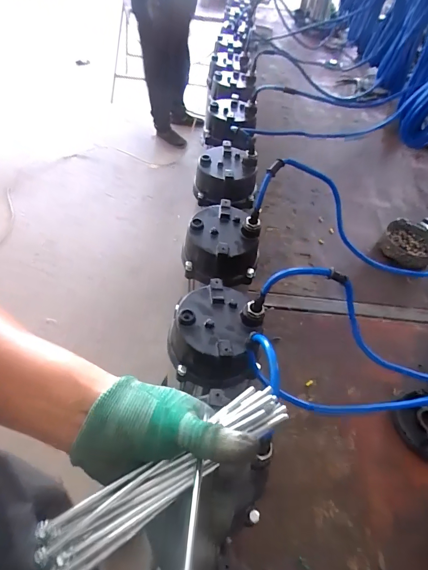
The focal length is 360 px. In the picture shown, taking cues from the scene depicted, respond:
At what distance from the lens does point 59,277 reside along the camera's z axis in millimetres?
1781

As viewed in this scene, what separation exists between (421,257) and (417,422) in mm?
401

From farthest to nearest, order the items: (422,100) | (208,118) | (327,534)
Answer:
(208,118) > (422,100) > (327,534)

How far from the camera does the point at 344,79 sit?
1.36 meters

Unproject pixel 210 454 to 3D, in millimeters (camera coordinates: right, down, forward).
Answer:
(-3, 117, 247)

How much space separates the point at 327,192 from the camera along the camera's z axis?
3.271 ft

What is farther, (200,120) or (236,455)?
(200,120)

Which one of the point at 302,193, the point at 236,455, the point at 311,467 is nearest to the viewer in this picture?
the point at 236,455

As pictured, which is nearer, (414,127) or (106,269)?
(414,127)

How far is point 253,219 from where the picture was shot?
0.52 metres

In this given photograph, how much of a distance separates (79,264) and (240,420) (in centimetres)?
174.1

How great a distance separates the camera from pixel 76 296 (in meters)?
1.77

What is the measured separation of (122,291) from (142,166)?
823 millimetres

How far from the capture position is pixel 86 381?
28.6 cm

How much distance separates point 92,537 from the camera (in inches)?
9.68

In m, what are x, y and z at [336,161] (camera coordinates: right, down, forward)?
(0.381, -0.382, 1.110)

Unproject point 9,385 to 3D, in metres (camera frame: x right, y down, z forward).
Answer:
(-0.168, 0.083, 0.295)

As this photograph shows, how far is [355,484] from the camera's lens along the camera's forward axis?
559mm

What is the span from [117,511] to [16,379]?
13.2cm

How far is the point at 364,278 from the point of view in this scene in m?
0.85

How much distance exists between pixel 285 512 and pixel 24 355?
0.47 metres

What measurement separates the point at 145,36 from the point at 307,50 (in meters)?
1.15

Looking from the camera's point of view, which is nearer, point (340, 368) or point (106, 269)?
point (340, 368)
